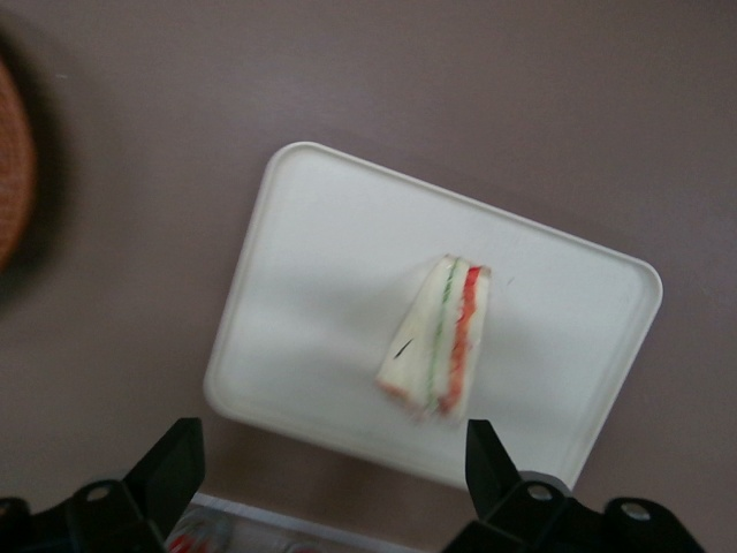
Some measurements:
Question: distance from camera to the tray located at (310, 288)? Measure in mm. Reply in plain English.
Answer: From the lens, the tray located at (310, 288) is about 412 mm away.

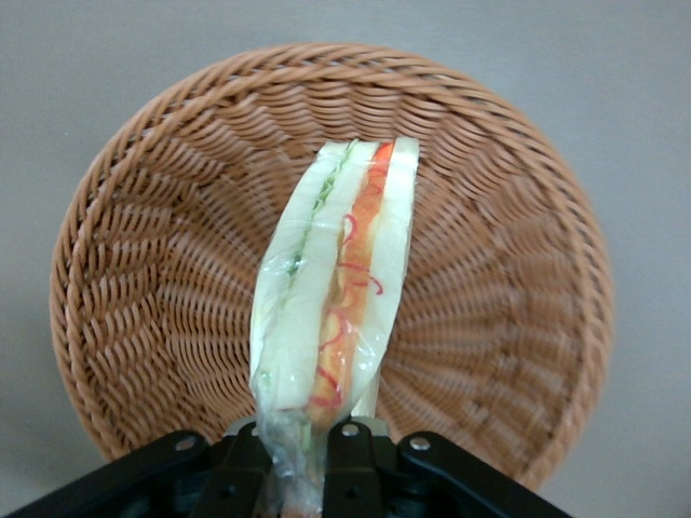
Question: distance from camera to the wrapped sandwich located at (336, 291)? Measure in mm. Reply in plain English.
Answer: From the lens, the wrapped sandwich located at (336, 291) is about 134 mm away.

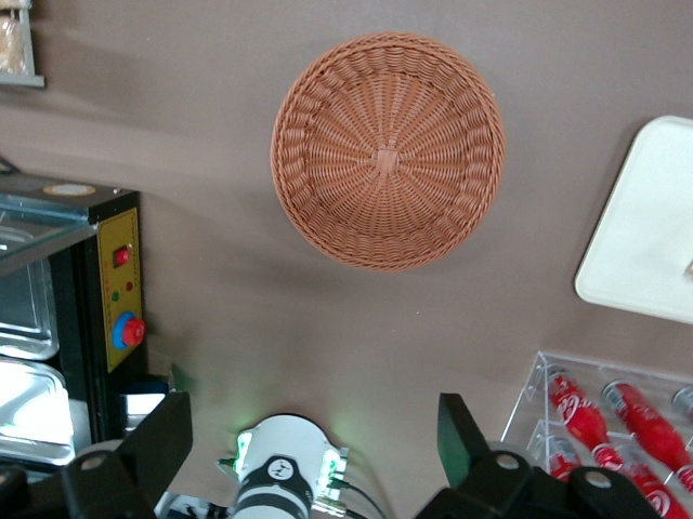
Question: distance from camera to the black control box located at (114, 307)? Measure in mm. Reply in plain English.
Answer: From the lens, the black control box located at (114, 307) is about 601 mm away.

